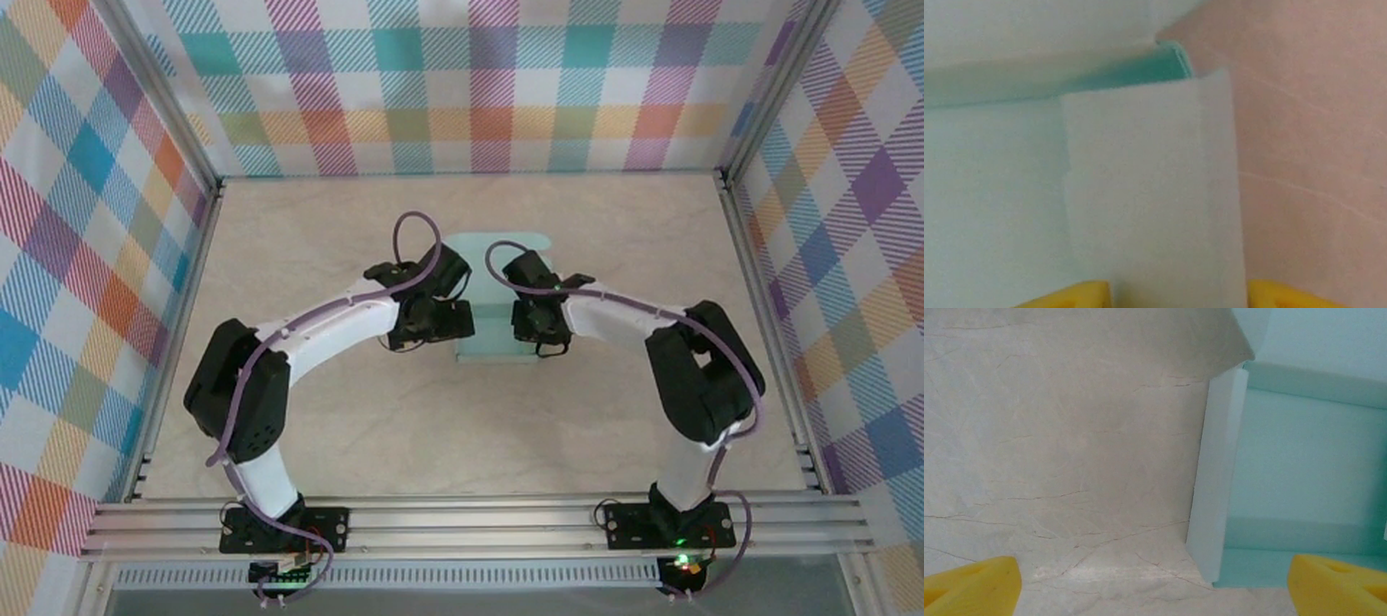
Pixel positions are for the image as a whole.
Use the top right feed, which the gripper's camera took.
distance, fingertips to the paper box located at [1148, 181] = 2.8 cm.
